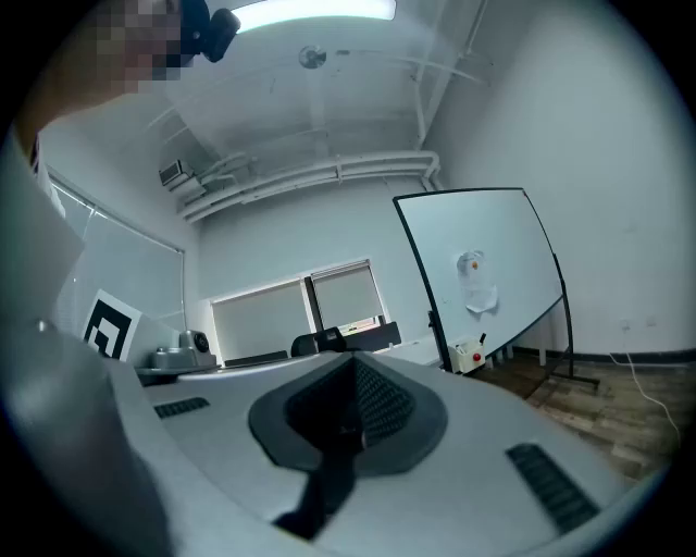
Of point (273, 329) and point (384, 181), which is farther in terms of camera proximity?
point (384, 181)

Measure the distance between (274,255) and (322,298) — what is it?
76.5cm

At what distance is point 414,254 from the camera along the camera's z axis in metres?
0.71

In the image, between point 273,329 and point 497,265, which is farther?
point 273,329

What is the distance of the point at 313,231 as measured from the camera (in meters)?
1.90

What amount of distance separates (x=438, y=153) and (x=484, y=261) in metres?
2.30

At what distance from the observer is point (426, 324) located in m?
1.72

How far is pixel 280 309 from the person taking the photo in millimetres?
1808

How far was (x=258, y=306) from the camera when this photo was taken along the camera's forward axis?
5.907 ft

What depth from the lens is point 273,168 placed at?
1.98 metres

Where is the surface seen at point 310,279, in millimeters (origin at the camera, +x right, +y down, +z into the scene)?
(-485, 34, 1907)

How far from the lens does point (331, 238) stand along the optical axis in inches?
74.35

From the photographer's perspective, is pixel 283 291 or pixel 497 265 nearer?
pixel 497 265

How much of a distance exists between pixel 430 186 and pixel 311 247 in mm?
1851

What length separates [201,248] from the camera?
5.927ft

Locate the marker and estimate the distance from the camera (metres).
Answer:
(481,338), 0.537 metres

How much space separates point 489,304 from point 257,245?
2.23 meters

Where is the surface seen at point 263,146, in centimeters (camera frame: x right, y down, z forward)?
(-117.5, -174.0, 170.6)
